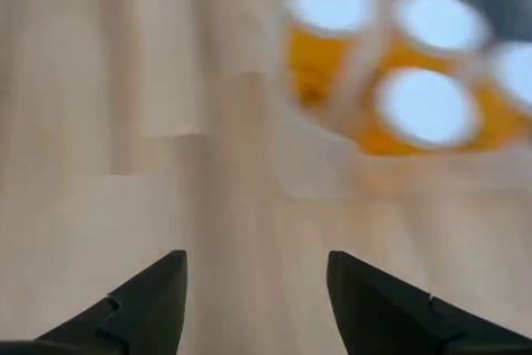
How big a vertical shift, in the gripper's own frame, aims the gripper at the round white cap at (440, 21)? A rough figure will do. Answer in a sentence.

The up/down move of the end effector in its own frame that lines it up with the round white cap at (440, 21) is 8 cm up.

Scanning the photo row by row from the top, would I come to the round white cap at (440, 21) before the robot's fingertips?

Yes.

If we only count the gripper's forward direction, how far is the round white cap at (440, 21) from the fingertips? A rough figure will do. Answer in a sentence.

The forward offset of the round white cap at (440, 21) from the gripper's fingertips along the gripper's pointing direction is 13 cm.

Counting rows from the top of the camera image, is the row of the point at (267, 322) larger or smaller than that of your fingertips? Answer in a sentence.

The row number is larger for the point at (267, 322).

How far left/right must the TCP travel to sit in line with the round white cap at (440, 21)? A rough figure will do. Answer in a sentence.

The lateral offset of the round white cap at (440, 21) from the gripper fingertips is 11 cm to the right.

